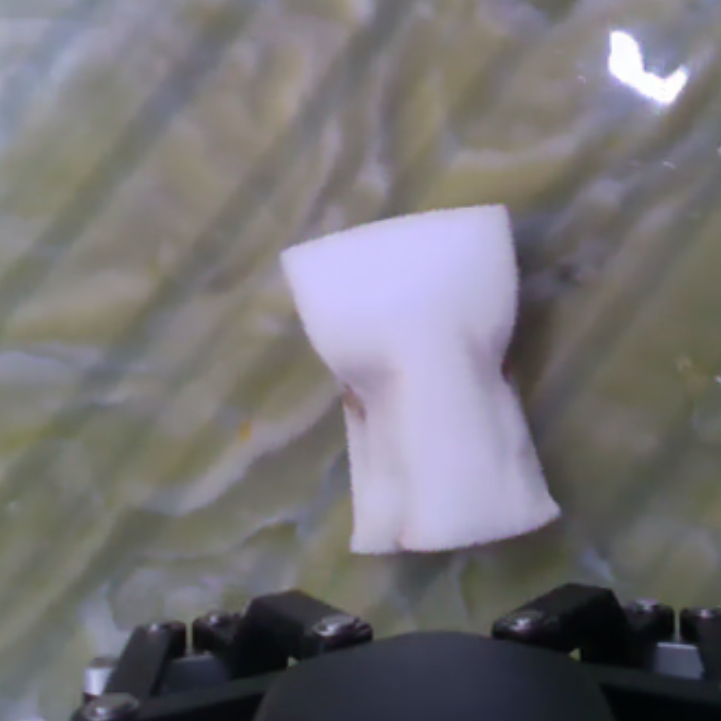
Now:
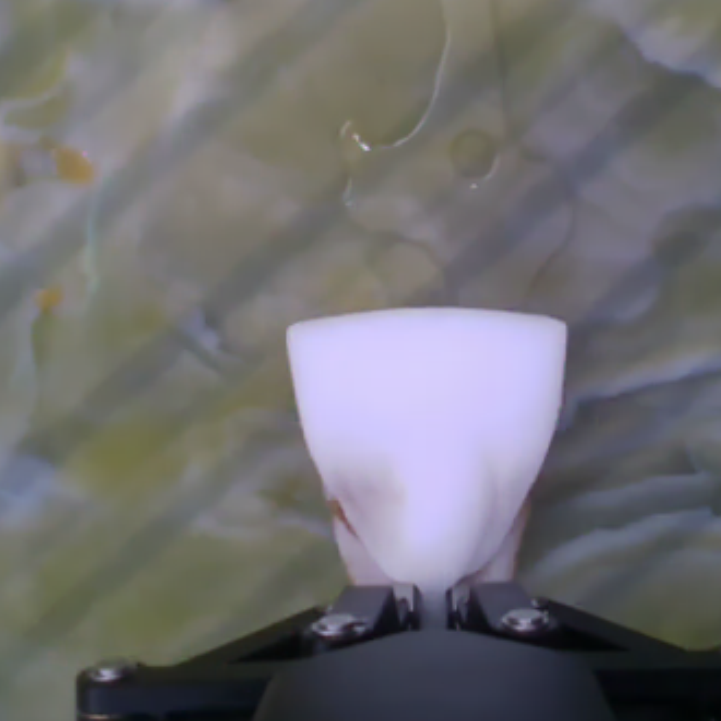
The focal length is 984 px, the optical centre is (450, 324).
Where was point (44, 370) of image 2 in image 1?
[473, 619]
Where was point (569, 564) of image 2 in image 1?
out of view
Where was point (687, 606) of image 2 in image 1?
out of view
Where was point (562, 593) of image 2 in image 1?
out of view
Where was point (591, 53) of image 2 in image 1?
out of view
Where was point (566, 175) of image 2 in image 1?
out of view
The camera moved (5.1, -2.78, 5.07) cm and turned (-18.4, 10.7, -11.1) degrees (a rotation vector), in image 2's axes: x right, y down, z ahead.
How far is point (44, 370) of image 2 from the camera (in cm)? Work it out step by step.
Match in image 1: (473, 619)
Lens distortion: small
Corrected for the turn = (473, 619) rotated by (18.4, -10.7, 11.1) degrees = (264, 279)
Shift in x = 264 - 44 = 220 px
Pixels from centre = 264 - 450 = -186 px
Depth = (focal length * move right - pixels from centre * move ahead) / shift = (984 * 5.1 - (-186) * 5.07) / 220 = (5018.4 - (-943.02)) / 220 = 5961.42 / 220 = 27.1 cm
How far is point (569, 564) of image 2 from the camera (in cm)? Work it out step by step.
Match in image 1: out of view, so can't triangulate
Estimated depth ~ 32.4 cm
